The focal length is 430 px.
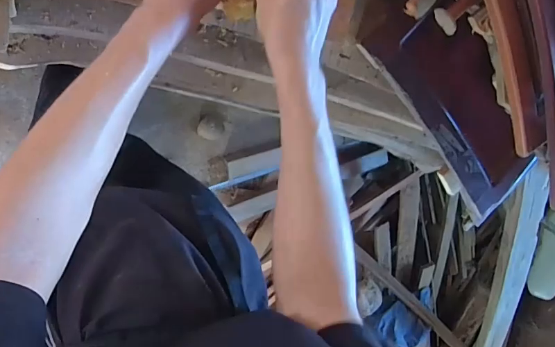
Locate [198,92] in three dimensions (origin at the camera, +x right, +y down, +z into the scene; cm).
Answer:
(-13.6, -14.1, 72.5)

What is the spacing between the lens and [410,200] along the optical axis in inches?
68.79

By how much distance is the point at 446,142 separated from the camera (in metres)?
0.686

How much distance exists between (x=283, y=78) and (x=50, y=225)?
251mm

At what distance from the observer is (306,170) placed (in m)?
0.408

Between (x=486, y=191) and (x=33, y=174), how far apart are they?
2.411 ft

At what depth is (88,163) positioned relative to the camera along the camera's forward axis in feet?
0.992

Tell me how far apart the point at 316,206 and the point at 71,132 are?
0.232 m

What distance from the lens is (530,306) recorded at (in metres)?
2.147

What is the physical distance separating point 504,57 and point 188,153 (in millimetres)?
1213

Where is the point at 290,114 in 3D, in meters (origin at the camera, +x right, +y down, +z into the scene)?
(0.013, -0.056, 0.409)

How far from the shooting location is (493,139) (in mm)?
696

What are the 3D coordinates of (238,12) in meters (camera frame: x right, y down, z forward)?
(-0.036, -0.176, 0.442)

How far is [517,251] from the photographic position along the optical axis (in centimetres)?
132.8

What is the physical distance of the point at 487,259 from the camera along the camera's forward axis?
2271mm

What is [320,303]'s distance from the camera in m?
0.396

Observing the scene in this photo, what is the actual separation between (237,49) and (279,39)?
298 mm
